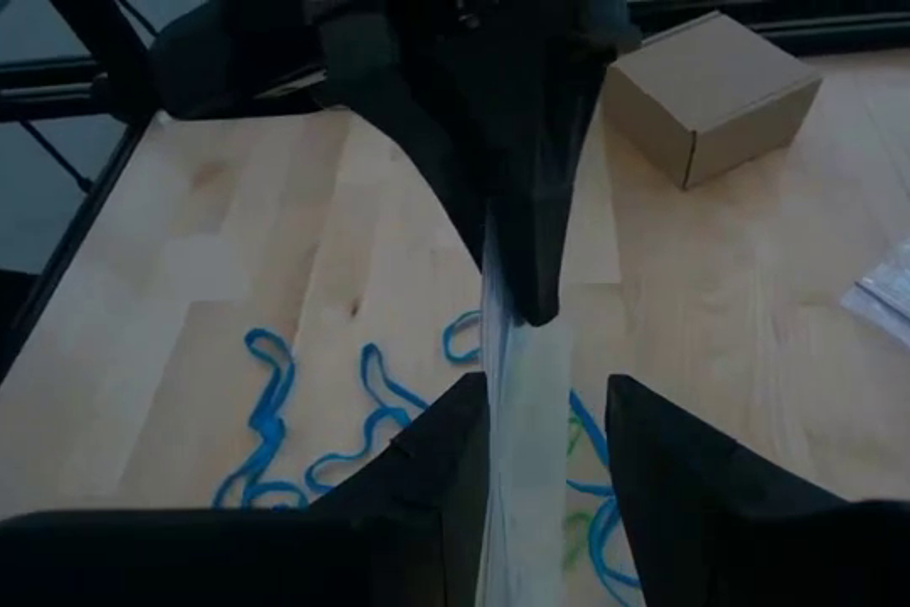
After a 0.2 m push forward along its pointing axis, is the end effector still shy of the small cardboard box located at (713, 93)? Answer in JSON.
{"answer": true}
The small cardboard box — how much sideways and how much up or down to line up in metres? Round it. Answer in JSON. Count right and up as positive.
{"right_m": 0.14, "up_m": 0.06}
